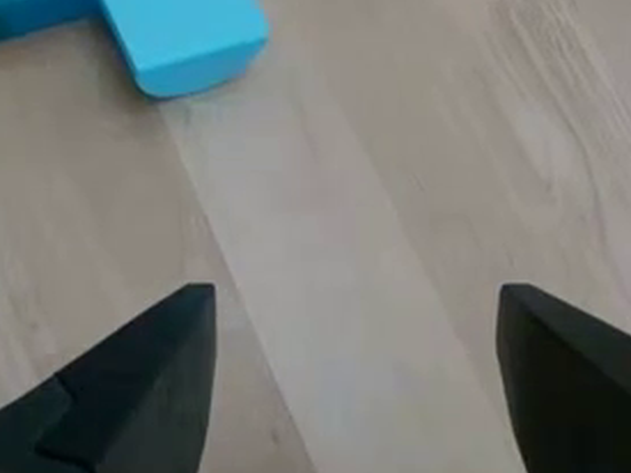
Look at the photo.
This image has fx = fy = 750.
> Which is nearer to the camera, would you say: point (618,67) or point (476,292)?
point (476,292)
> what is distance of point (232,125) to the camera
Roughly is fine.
189 mm
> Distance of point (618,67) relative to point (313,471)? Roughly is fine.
160 mm
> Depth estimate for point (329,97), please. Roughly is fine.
200 mm
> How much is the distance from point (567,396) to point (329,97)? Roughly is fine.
130 mm
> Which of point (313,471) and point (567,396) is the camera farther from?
point (313,471)
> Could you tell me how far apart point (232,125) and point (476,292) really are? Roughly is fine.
75 mm
